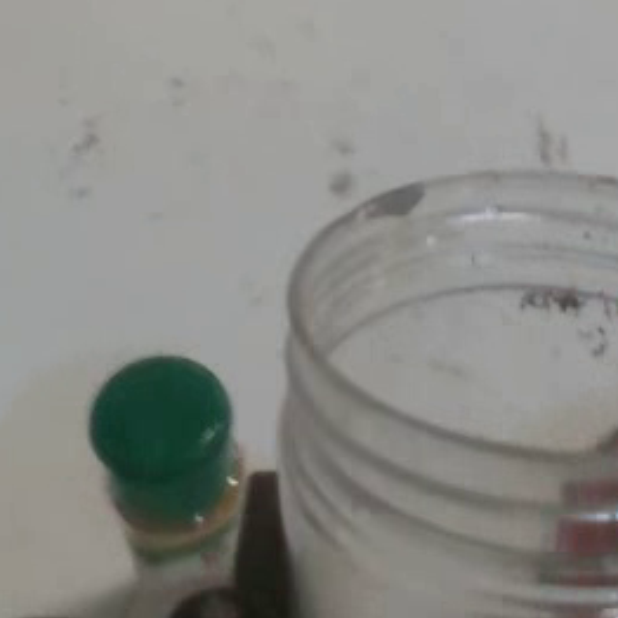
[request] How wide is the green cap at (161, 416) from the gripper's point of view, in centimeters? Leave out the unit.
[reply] 3.4
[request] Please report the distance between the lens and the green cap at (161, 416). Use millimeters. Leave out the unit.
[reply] 350
